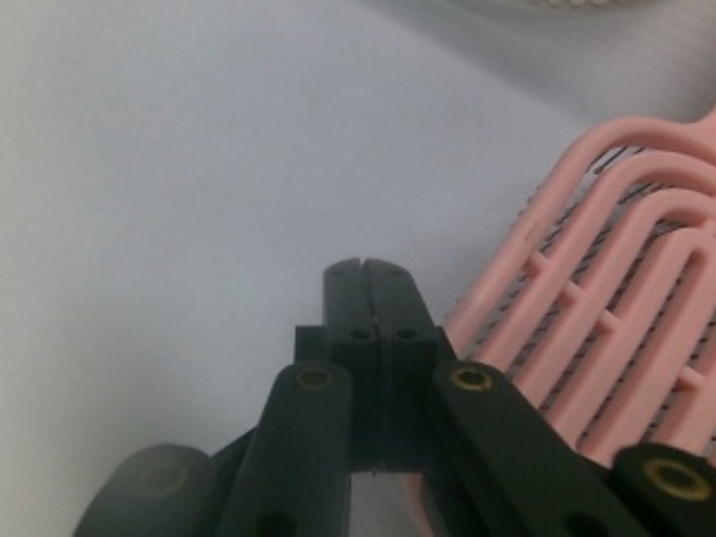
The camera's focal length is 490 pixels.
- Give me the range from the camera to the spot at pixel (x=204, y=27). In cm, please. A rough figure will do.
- about 18 cm
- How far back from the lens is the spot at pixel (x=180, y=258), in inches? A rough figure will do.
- about 6 in
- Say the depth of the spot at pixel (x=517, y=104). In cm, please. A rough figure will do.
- about 16 cm
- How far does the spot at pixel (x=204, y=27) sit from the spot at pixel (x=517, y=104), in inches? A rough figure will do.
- about 5 in
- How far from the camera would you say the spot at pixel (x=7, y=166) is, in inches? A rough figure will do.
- about 7 in
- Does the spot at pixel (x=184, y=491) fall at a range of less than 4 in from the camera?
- yes
